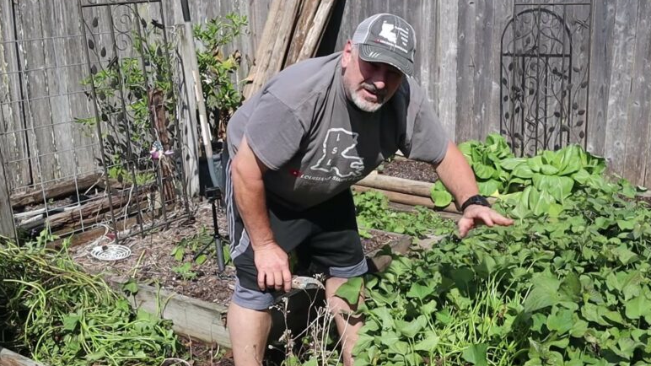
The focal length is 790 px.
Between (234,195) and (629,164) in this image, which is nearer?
(234,195)

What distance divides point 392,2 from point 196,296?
373cm

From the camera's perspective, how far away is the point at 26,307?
4047 millimetres

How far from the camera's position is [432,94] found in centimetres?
698

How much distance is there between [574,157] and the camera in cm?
583

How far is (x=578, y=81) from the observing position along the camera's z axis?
6.07 meters

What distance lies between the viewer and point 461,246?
377 centimetres

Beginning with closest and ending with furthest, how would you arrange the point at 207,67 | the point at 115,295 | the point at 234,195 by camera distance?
the point at 234,195 → the point at 115,295 → the point at 207,67

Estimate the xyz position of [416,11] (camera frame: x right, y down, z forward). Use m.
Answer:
(0.80, -1.49, 6.90)

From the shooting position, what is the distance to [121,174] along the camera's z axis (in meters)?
6.10

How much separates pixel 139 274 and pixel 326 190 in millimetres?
1926

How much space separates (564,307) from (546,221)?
56.8 inches

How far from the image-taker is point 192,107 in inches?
237

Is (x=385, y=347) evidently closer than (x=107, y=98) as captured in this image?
Yes

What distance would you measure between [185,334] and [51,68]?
326 cm

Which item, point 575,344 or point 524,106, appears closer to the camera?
point 575,344

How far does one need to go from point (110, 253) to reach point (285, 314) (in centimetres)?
275

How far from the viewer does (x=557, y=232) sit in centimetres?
372

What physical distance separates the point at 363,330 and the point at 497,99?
3979 millimetres

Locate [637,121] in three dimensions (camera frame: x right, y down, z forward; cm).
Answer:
(227, -45, 575)

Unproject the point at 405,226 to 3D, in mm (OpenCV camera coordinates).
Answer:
(571, 311, 5640)

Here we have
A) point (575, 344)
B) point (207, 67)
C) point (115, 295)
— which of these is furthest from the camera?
point (207, 67)

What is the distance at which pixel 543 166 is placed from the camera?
5809 millimetres
